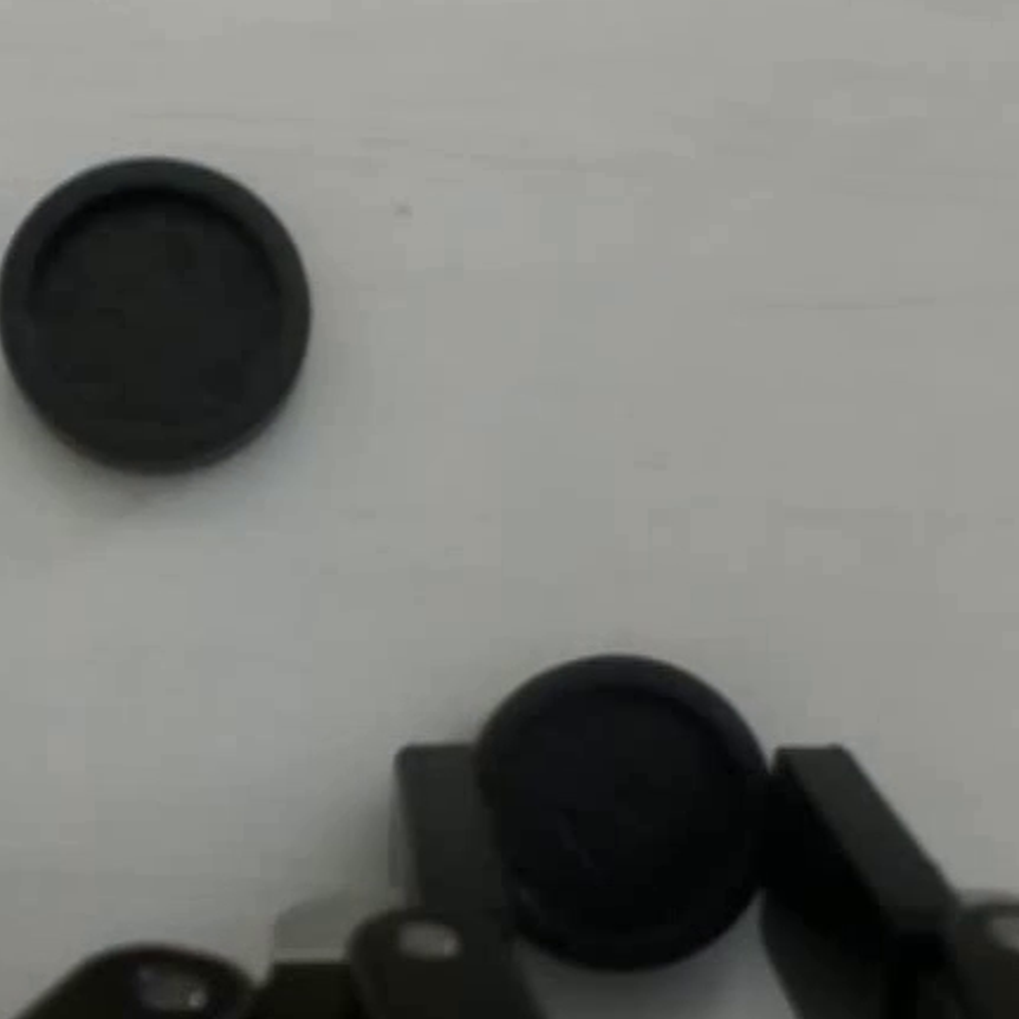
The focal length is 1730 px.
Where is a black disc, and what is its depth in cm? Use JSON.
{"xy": [150, 282], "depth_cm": 17.4}
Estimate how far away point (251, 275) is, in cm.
17.5
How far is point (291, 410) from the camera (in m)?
0.179
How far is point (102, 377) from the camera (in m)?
0.172
